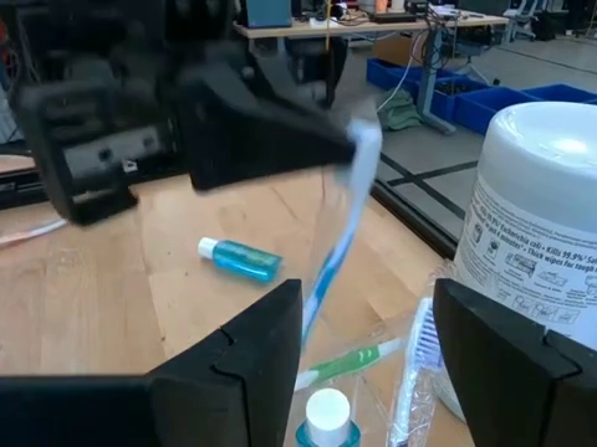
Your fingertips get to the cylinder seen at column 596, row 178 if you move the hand 4.1 inches to the right, 0.6 inches up and 2.9 inches forward.
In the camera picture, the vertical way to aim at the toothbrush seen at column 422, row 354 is down.
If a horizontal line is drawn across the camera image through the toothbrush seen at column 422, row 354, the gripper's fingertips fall above it.
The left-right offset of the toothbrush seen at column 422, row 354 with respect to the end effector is 1.2 inches to the right.
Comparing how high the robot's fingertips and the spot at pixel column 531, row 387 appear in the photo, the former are higher.
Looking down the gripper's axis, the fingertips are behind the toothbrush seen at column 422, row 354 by 2.0 inches.
